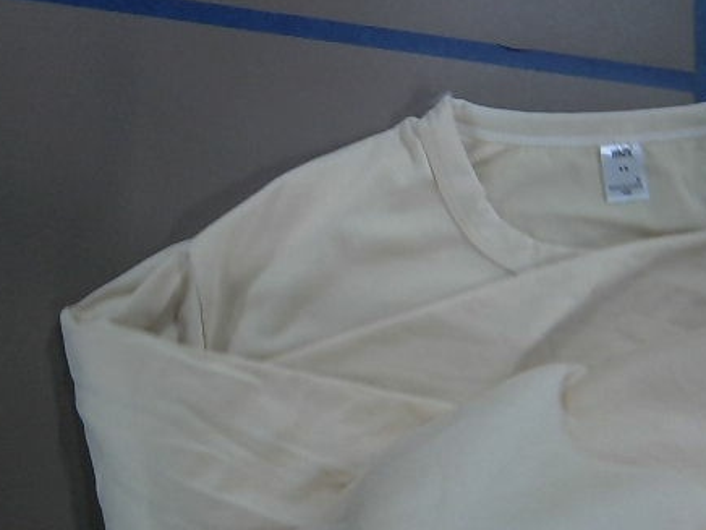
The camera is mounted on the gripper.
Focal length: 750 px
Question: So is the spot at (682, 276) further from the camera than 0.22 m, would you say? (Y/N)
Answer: Y

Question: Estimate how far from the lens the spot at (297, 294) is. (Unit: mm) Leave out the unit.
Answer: 319

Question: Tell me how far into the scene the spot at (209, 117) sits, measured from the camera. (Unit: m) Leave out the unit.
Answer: 0.325

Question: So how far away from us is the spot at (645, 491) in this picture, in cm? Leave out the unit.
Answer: 29.2

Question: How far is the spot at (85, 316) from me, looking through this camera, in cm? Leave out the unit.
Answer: 30.0

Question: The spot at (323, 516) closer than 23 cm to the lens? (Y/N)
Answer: N

